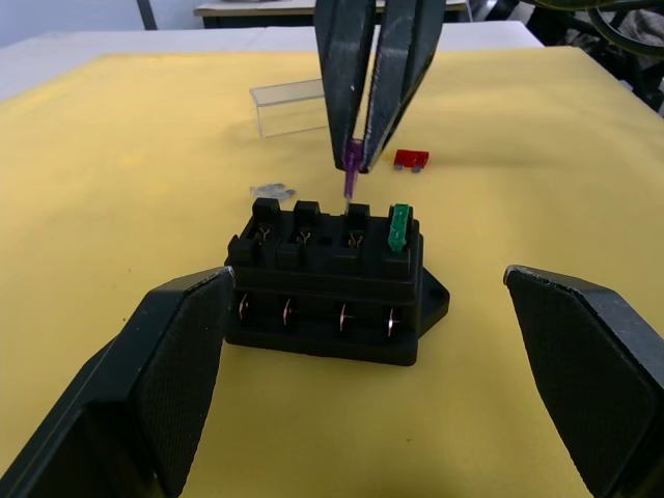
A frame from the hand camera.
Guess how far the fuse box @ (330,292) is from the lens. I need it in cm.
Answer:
13
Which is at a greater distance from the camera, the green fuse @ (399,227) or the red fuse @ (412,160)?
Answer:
red fuse
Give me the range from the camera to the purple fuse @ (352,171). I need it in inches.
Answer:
5
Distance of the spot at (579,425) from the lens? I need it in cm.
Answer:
7
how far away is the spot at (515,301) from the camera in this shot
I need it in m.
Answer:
0.10
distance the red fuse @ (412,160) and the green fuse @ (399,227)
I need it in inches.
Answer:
4
